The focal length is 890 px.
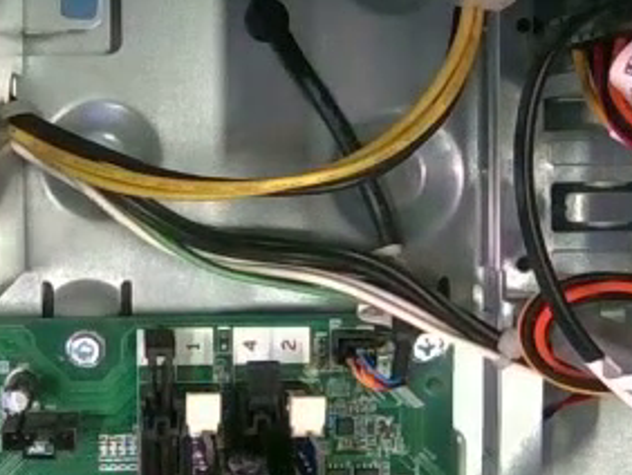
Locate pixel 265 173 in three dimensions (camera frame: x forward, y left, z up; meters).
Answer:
(0.199, 0.012, 0.014)

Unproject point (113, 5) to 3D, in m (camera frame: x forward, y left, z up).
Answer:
(0.190, 0.045, 0.051)

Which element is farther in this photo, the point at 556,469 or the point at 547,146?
the point at 556,469

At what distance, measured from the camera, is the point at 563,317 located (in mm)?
144

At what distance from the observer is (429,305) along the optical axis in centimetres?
18.9

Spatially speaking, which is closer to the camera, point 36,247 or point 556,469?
point 36,247

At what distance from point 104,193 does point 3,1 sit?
0.138ft

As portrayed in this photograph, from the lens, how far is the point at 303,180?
161 mm

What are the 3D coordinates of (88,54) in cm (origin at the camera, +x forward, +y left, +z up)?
(19.0, 5.0, 4.0)

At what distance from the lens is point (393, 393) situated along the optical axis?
199 mm

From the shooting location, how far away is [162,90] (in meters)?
0.194

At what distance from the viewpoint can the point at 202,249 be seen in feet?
0.597

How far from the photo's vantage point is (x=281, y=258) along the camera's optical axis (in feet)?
0.620

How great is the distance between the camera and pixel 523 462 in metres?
0.211

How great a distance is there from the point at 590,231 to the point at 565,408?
1.77 inches

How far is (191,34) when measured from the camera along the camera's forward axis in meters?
0.194

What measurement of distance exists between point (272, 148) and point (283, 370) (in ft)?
0.159

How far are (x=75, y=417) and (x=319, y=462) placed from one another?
0.051 m

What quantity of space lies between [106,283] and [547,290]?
0.312 feet

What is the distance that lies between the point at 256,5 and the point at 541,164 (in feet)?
0.236
